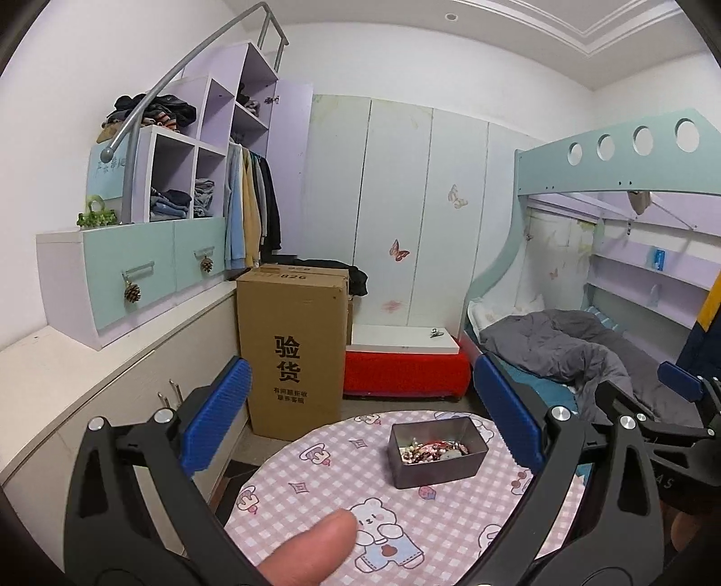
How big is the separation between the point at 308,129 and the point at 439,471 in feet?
5.564

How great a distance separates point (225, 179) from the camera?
1.052 metres

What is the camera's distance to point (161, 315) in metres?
0.704

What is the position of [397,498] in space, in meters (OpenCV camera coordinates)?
(0.052, 0.327, 0.316)

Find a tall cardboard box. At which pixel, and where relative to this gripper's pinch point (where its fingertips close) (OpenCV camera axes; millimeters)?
[293,352], offset (-279, 264, 950)

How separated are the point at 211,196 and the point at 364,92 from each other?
1.146m

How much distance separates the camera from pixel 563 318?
4.588 feet

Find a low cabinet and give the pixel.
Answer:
(90, 387)

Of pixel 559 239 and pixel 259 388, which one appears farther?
pixel 559 239

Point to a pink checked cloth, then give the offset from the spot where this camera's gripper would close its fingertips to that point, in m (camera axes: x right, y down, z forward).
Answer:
(405, 504), offset (0.063, 0.296, 0.174)

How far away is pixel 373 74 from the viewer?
1.450m

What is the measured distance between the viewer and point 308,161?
1.571 m

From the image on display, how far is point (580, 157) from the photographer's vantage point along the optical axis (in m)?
0.932

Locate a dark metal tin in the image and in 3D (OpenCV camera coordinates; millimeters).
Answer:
[437,450], at (131, 301, 407)

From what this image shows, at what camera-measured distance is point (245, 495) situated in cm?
28.6

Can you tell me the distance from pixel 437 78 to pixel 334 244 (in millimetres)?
1323

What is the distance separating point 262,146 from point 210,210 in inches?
24.70

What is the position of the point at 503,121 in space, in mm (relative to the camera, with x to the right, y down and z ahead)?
(968, -1080, 1511)

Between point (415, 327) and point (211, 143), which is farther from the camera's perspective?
point (415, 327)

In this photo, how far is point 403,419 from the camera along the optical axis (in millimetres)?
503

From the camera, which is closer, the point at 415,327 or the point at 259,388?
the point at 259,388
